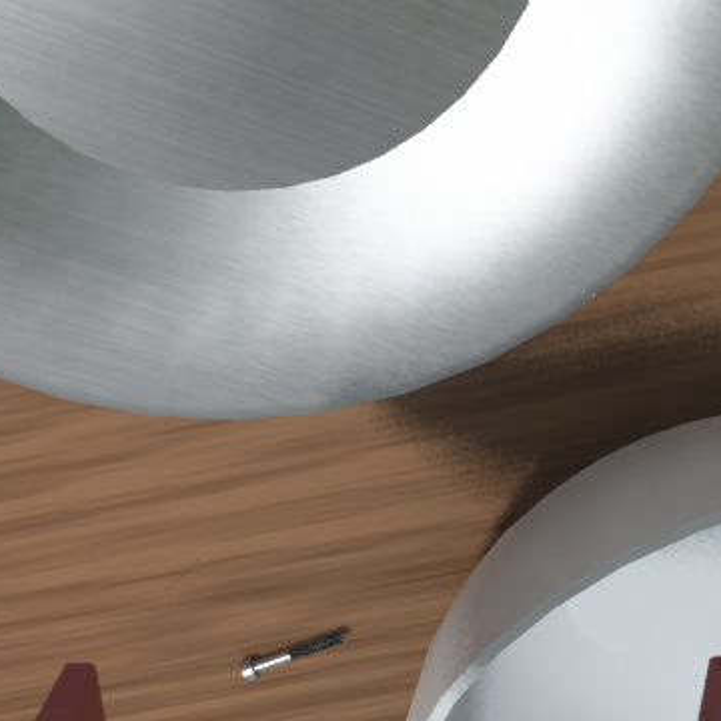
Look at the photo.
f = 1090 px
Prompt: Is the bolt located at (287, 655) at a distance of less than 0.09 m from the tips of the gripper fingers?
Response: no

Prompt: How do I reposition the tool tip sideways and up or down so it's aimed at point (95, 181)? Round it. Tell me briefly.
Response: Just 0.05 m to the left and 0.04 m up.

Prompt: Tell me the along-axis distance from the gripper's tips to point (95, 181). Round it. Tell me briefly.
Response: Close to 0.08 m.

